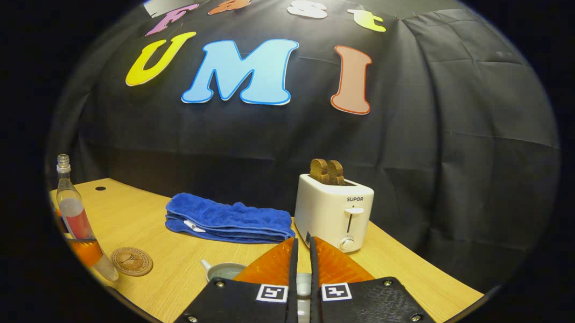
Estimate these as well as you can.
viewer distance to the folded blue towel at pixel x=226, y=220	364 millimeters
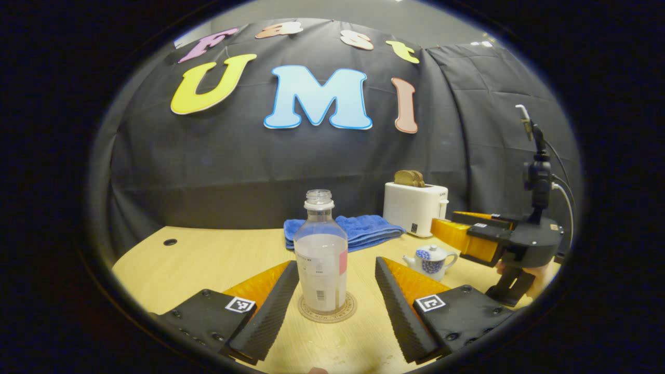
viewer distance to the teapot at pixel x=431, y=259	218 millimeters
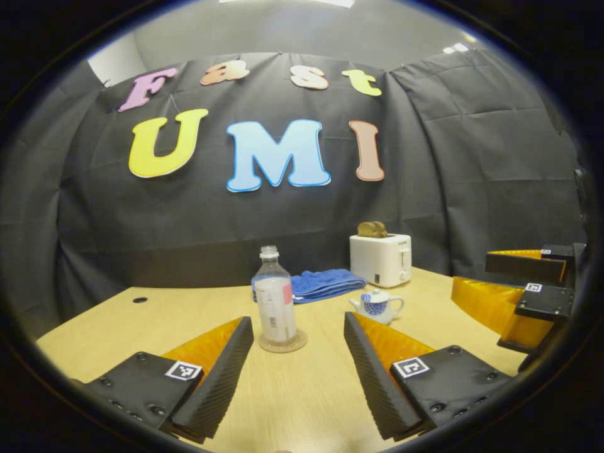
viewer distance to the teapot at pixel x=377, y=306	304 millimeters
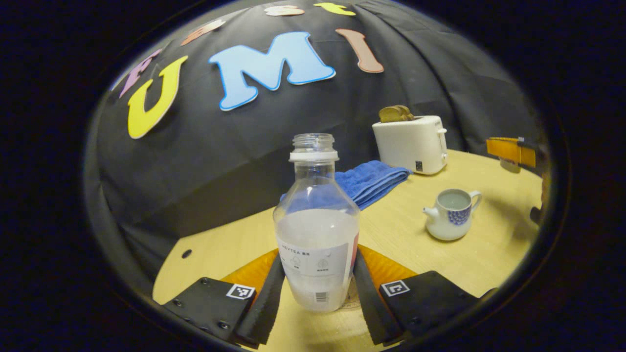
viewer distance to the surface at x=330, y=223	94 millimeters
